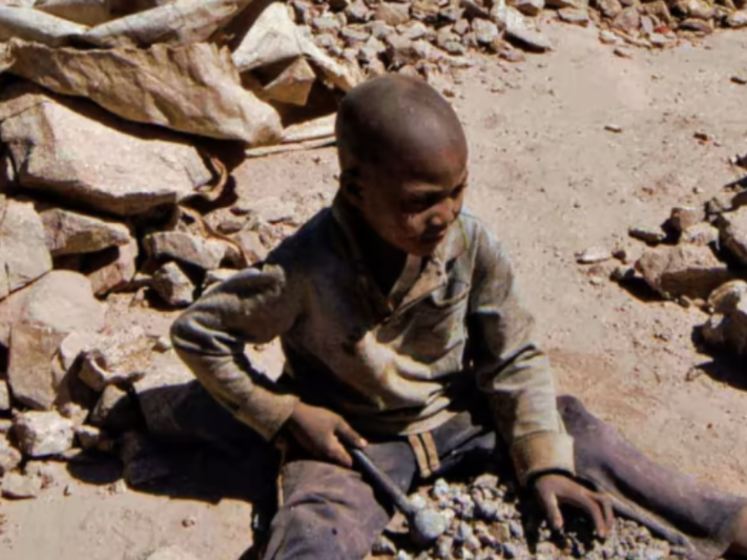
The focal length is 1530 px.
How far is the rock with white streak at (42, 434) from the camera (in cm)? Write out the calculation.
Edge pixels: (10, 434), (74, 434)
True span ≈ 19.0 cm
Apparent span = 74 − 10 = 64 px
Distance = focal length × true span / apparent span = 1530 × 19.0 / 64 = 454.2 cm
